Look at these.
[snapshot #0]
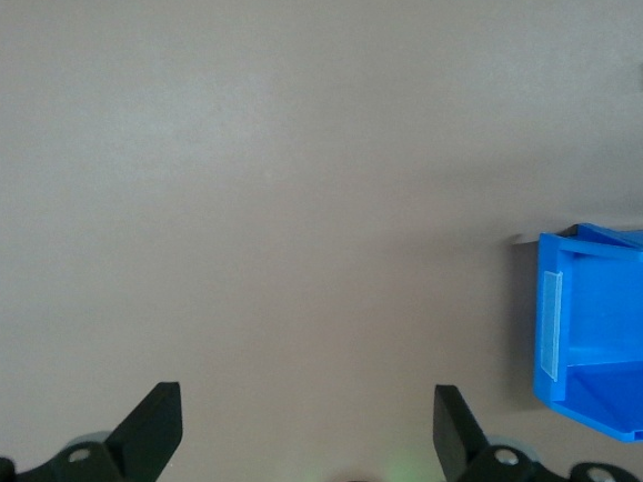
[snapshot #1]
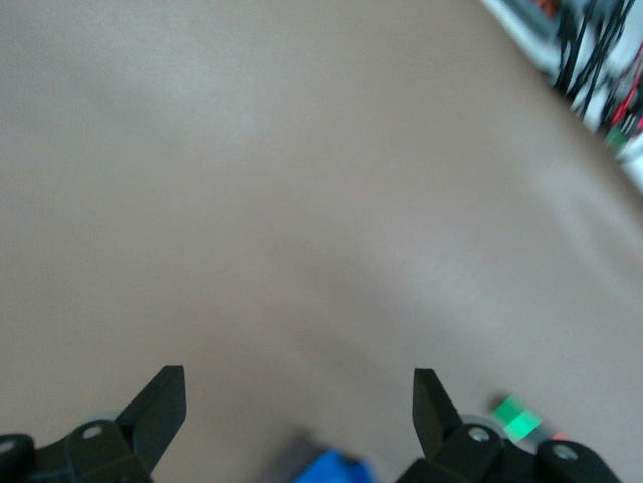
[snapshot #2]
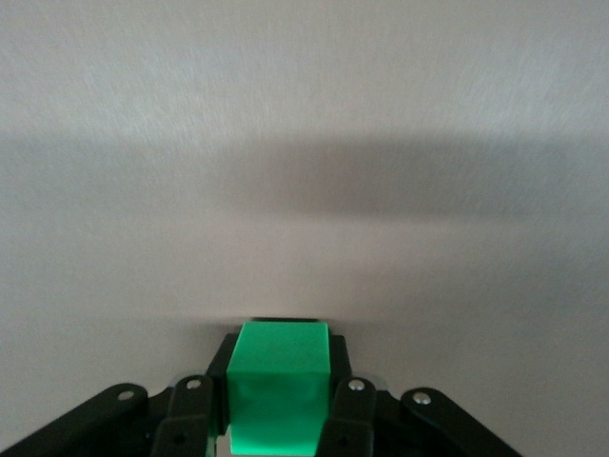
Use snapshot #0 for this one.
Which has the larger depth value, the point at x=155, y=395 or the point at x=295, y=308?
The point at x=295, y=308.
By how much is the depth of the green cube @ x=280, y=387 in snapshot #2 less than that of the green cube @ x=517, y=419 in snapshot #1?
428mm.
